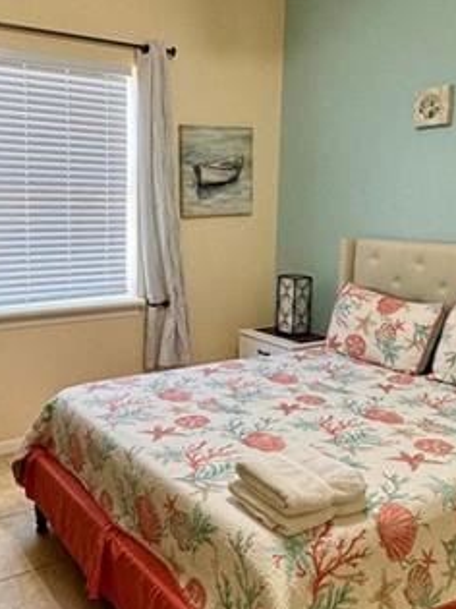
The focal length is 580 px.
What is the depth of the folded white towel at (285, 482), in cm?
144.2
